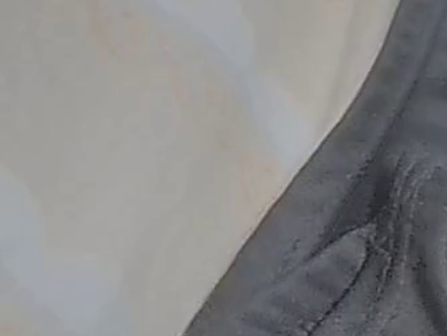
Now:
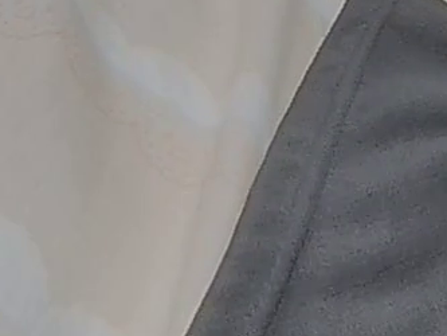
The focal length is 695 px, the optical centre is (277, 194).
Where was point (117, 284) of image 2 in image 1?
[297, 62]
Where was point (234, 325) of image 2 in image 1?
[382, 103]
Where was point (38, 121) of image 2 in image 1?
out of view
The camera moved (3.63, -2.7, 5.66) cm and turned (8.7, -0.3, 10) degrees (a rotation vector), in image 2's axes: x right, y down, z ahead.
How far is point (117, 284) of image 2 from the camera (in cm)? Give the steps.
In image 1: (297, 62)
Lens distortion: small
Without the rotation = (297, 62) rotated by (-8.7, 0.3, -10) degrees = (287, 167)
Disparity in x = 287 − 117 = 170 px
Pixels from centre = 287 − 277 = 10 px
Depth = (focal length × move right − pixels from centre × move ahead) ÷ disparity = (695 × 3.63 − 10 × 5.66) ÷ 170 = (2522.85 − 56.6) ÷ 170 = 2466.25 ÷ 170 = 14.5 cm
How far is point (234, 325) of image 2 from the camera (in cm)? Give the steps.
In image 1: (382, 103)
Lens distortion: small
Without the rotation = (382, 103) rotated by (-8.7, 0.3, -10) degrees = (377, 192)
Disparity in x = 377 − 234 = 143 px
Pixels from centre = 377 − 277 = 100 px
Depth = (focal length × move right − pixels from centre × move ahead) ÷ disparity = (695 × 3.63 − 100 × 5.66) ÷ 143 = (2522.85 − 566) ÷ 143 = 1956.85 ÷ 143 = 13.7 cm
